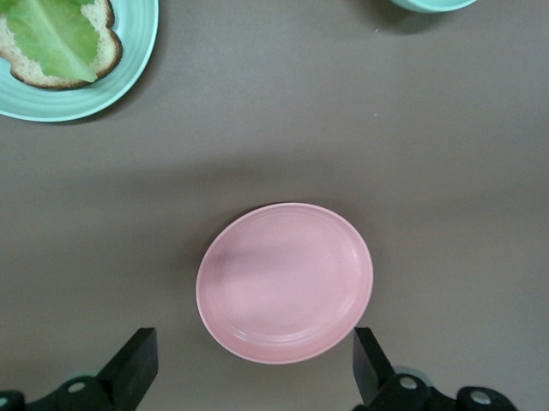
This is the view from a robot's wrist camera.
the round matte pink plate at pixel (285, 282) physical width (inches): 7.8
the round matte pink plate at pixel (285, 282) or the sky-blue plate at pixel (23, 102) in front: sky-blue plate
